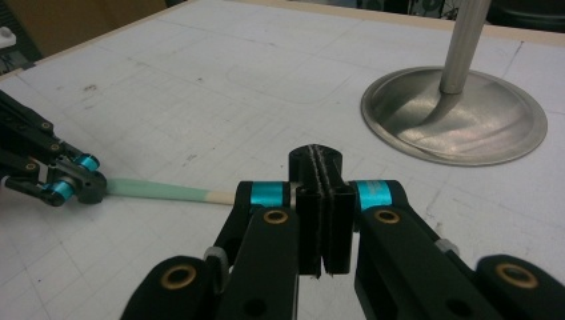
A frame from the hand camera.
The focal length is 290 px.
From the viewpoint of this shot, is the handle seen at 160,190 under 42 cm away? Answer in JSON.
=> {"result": true}
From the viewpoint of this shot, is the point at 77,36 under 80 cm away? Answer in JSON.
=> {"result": false}
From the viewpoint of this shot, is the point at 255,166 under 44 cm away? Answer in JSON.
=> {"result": true}
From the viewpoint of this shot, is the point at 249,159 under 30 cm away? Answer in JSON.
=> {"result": true}
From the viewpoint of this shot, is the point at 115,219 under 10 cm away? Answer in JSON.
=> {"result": false}
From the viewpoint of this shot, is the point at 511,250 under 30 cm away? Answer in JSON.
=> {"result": true}
